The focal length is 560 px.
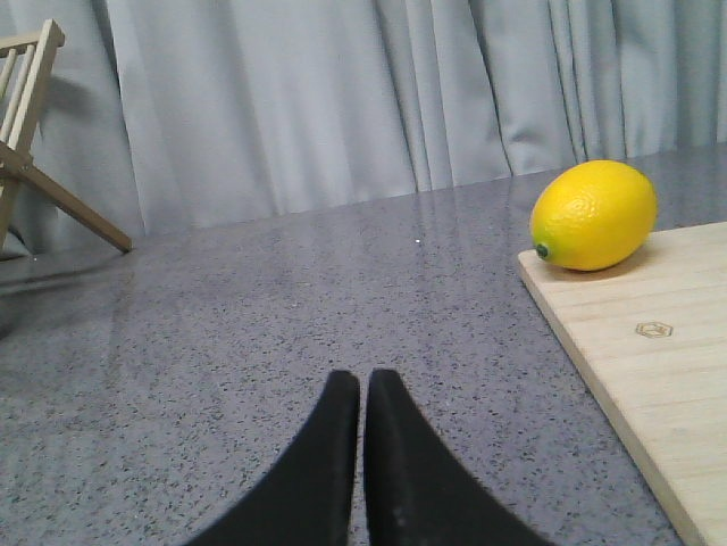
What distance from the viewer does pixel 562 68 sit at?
2.206ft

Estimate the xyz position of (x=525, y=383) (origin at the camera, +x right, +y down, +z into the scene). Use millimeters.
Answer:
(83, 69, 291)

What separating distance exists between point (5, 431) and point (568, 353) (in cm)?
33.4

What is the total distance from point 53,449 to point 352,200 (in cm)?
48.9

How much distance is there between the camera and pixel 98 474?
0.937 feet

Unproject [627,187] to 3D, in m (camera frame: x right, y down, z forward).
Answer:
(0.159, -0.038, 0.340)

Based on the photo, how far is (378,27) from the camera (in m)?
0.680

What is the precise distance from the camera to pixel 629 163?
68.3 centimetres

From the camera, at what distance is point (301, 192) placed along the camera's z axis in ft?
2.455

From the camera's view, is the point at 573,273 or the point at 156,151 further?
the point at 156,151

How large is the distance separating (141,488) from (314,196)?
20.30 inches

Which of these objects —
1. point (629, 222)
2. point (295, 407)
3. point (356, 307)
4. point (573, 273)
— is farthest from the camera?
point (356, 307)

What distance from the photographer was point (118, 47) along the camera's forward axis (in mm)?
674

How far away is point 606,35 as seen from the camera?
0.676 m

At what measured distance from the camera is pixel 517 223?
21.31 inches

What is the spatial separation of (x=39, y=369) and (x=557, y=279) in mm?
377

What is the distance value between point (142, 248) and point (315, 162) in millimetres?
243

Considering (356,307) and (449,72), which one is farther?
(449,72)

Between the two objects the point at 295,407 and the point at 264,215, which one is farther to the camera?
the point at 264,215

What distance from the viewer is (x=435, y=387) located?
0.994ft

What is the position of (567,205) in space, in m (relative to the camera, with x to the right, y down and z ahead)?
(0.123, -0.027, 0.340)

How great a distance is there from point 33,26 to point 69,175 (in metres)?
0.179

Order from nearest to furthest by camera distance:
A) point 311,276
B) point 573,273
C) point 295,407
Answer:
point 295,407, point 573,273, point 311,276
